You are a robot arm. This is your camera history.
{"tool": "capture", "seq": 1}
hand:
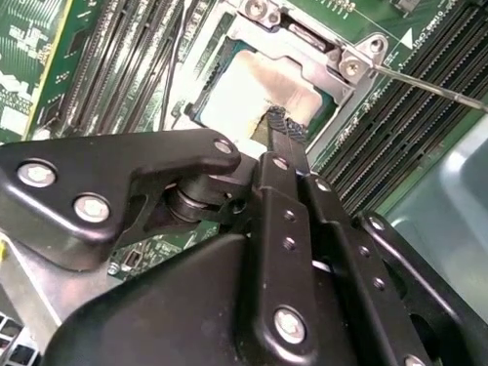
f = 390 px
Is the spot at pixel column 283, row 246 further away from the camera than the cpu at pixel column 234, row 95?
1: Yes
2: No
2

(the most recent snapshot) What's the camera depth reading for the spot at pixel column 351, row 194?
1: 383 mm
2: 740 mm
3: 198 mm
3

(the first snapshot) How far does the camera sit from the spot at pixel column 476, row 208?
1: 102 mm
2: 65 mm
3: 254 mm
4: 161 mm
4

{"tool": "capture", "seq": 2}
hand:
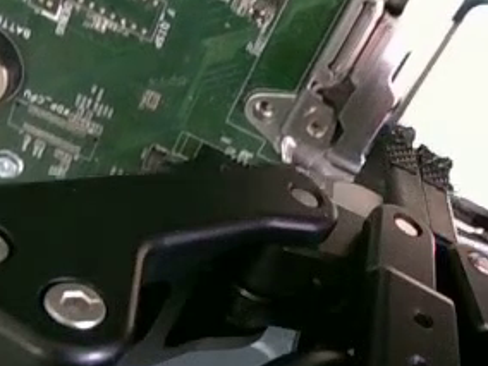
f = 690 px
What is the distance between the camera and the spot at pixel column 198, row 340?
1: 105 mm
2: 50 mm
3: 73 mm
1

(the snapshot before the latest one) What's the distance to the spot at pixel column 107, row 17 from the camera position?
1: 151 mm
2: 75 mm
1

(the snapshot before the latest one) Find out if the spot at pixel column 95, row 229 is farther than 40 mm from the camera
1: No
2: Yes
2

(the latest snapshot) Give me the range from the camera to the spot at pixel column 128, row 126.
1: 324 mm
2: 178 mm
2

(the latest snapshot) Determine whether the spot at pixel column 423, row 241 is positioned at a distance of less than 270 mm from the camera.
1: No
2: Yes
2

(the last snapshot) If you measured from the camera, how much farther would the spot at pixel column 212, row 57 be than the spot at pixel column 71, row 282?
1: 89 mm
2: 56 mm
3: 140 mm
1

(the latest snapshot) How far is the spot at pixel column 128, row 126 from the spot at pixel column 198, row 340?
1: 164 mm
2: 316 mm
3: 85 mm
3

